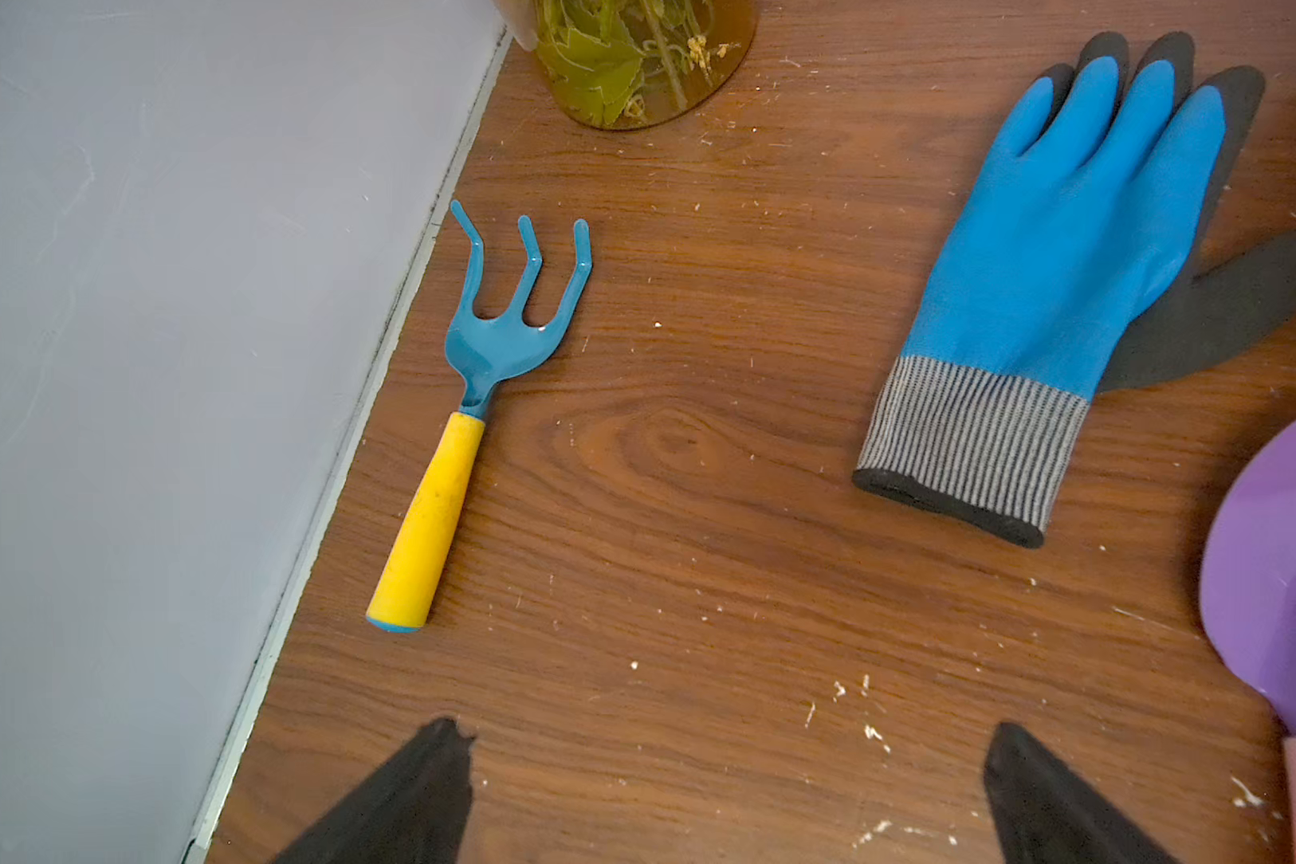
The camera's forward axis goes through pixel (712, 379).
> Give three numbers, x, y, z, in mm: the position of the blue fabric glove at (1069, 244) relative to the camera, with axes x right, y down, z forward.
(157, -75, 238)
